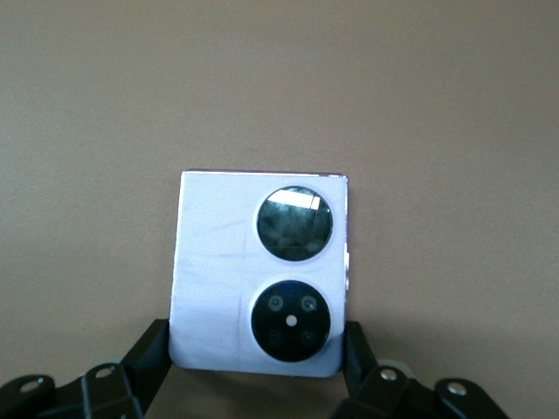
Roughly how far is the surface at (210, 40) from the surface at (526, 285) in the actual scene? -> about 199 millimetres
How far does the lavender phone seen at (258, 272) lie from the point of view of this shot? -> about 141 millimetres
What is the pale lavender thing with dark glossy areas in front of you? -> It looks like a compact phone, seen from its camera side.
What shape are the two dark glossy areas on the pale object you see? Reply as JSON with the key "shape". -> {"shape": "circle"}
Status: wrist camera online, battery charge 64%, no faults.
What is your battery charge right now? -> 64%
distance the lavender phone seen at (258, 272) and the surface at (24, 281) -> about 122 millimetres
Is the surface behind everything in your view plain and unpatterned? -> Yes, it's plain.
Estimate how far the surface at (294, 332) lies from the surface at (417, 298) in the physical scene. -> about 60 millimetres
